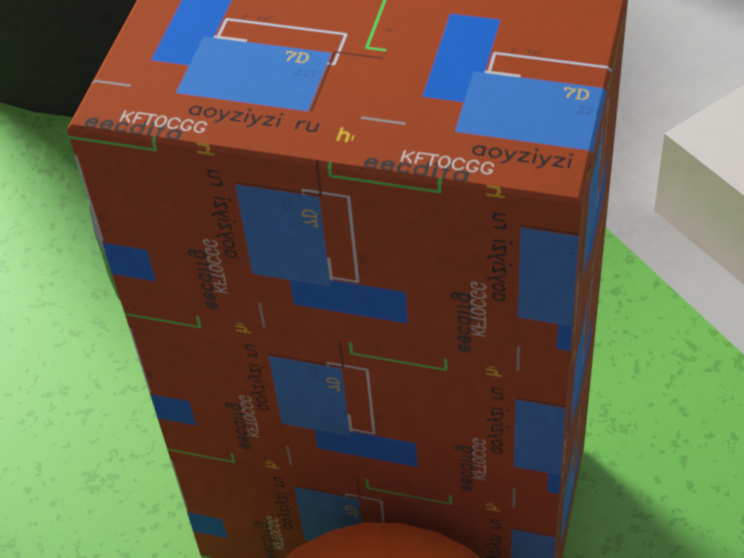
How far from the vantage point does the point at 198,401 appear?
326 millimetres

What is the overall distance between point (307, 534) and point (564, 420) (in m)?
0.095

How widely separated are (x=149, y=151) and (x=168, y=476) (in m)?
0.165

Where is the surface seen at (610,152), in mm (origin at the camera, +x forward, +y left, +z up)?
(303, -50, 27)

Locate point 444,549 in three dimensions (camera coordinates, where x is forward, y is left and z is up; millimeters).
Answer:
(321, -16, -61)

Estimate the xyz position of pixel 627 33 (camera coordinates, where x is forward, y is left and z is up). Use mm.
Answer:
(513, -91, 88)

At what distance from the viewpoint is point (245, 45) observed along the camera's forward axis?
27.4cm

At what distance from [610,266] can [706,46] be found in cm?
10.9

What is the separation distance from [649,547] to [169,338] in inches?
5.95

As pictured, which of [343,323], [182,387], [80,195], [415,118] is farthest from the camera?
[80,195]

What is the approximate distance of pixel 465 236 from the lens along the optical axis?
0.258 meters

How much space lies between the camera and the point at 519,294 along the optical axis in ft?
0.875

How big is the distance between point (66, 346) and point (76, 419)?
28 mm

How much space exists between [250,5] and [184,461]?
12.1 cm

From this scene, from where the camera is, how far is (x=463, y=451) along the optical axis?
313 mm

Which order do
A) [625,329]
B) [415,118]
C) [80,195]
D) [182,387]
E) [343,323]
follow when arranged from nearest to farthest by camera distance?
[415,118] → [343,323] → [182,387] → [625,329] → [80,195]

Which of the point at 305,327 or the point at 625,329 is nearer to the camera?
the point at 305,327

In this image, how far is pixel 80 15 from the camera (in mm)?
464

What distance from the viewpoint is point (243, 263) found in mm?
281

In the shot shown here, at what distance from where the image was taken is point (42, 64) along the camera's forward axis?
0.484 meters

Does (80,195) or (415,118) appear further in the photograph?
(80,195)

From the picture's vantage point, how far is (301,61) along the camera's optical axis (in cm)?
27.0
